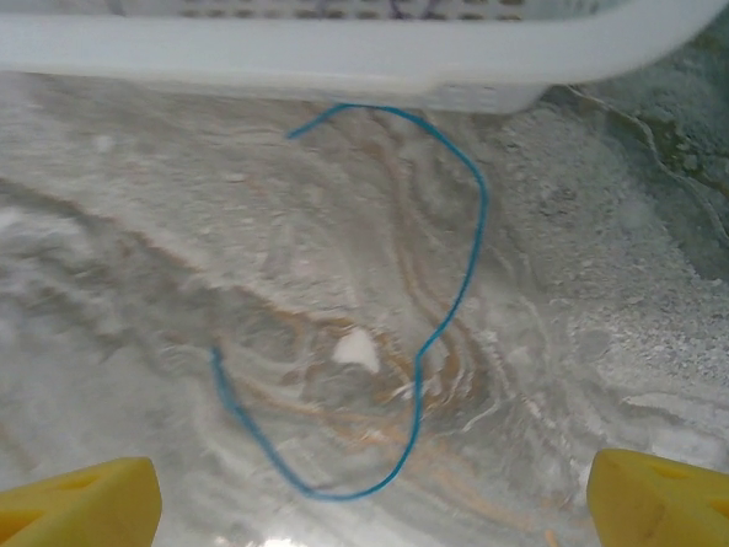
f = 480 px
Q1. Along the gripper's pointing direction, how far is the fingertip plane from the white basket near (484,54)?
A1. 0.048m

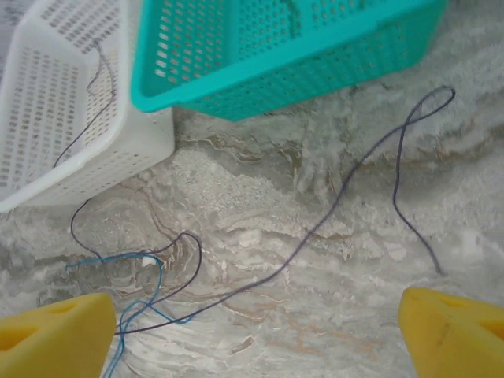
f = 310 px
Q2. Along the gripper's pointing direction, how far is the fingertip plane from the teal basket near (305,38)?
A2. 0.132m

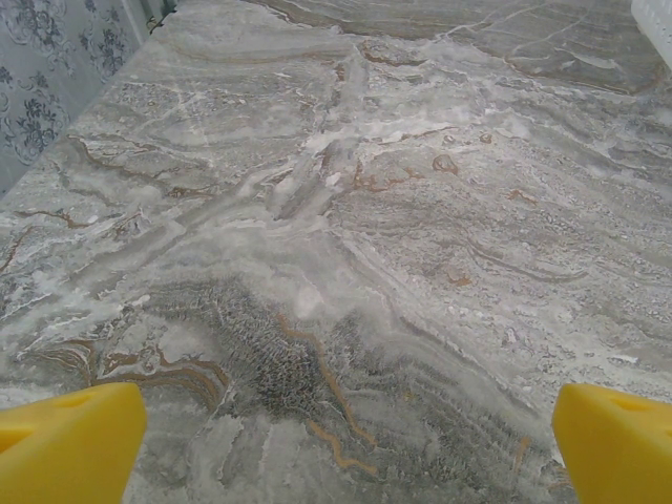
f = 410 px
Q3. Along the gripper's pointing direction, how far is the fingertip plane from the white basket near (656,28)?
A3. 0.239m

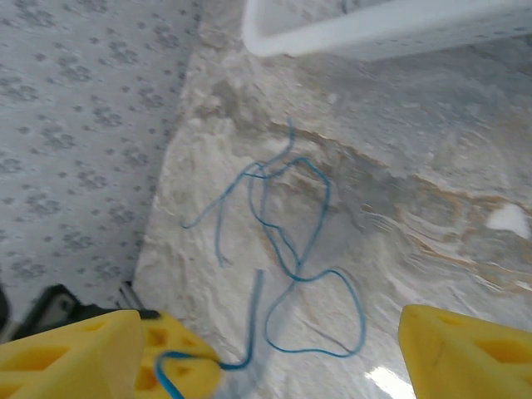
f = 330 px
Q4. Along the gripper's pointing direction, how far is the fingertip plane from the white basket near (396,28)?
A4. 0.096m

